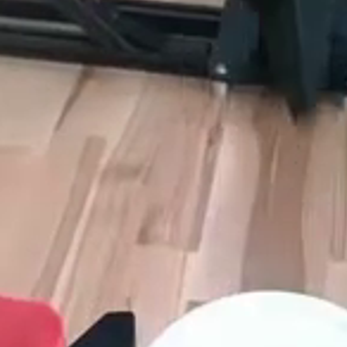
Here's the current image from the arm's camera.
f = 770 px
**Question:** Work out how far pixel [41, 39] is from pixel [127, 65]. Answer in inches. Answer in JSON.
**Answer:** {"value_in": 3.1}

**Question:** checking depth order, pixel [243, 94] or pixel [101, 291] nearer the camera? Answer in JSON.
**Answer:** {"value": "pixel [101, 291]"}

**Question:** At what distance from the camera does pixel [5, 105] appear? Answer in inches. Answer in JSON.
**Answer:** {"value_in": 25.0}

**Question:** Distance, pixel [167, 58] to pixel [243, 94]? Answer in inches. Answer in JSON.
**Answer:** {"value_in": 2.8}

